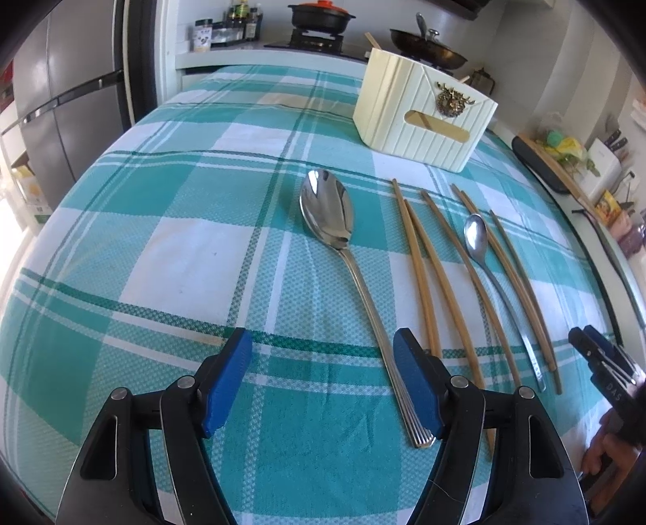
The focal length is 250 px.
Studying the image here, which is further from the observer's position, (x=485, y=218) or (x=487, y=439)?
(x=485, y=218)

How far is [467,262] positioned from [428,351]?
0.095 meters

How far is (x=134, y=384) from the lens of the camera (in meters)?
0.094

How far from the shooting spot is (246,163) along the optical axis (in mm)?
216

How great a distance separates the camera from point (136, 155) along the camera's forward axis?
203mm

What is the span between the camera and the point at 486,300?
0.167 metres

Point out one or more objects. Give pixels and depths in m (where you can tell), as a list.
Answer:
- steel fridge (61, 113)
- large steel spoon (327, 210): 0.172 m
- smaller spoon (477, 238): 0.194 m
- white ribbed utensil holder (424, 117): 0.235 m
- teal checked tablecloth (162, 242): 0.149 m

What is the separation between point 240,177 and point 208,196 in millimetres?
36

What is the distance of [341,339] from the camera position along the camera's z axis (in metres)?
0.135

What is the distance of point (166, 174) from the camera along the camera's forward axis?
0.191 m

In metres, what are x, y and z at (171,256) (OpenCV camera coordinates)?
(-0.099, -0.007, 0.144)

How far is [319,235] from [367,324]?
0.225 ft

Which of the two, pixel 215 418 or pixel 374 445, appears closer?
pixel 215 418

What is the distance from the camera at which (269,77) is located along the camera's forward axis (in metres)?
0.438

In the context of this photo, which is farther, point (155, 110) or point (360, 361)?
point (155, 110)

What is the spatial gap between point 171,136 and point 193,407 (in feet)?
0.984

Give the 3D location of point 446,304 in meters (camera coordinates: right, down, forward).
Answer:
(0.091, 0.027, 0.163)

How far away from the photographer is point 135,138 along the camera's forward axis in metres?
0.225
